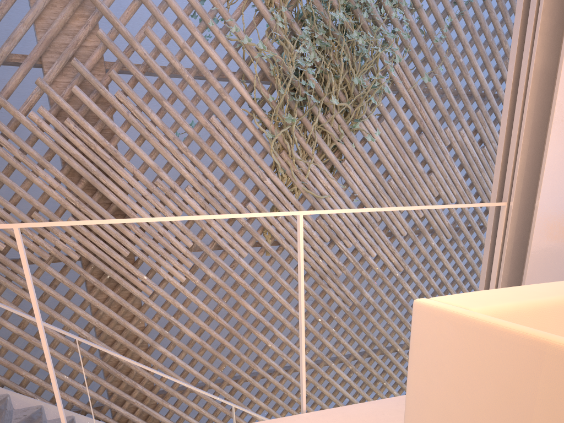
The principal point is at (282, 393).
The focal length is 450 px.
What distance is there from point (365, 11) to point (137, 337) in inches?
80.7

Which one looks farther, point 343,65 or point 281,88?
point 343,65

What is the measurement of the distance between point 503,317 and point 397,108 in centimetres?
236

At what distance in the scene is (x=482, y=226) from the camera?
3.20m

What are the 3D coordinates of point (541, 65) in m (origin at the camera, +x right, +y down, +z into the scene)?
(0.60, -0.75, 1.04)

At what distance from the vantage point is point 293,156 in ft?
7.64

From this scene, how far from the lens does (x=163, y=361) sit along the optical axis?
8.14 ft

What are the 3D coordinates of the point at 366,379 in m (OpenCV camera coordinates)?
(0.57, -0.10, 3.07)

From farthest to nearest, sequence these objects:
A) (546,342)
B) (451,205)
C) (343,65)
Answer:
(343,65) > (451,205) > (546,342)

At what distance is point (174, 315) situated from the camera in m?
2.43

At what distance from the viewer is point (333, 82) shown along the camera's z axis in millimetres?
2231

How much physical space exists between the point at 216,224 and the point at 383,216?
1043 millimetres

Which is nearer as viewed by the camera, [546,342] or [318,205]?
[546,342]

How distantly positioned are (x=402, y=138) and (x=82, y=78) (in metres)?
1.67

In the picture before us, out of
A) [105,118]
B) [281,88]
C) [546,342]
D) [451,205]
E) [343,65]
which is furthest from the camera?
[343,65]

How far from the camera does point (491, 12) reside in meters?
2.56

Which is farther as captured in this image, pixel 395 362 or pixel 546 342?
pixel 395 362

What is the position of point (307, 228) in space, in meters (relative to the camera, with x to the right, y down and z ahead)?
(0.14, -0.92, 2.52)

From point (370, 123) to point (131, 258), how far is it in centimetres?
149

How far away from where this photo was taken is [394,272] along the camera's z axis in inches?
113

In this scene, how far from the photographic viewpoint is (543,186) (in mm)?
1063

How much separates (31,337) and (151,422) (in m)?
0.77

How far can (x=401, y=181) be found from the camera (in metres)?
2.68
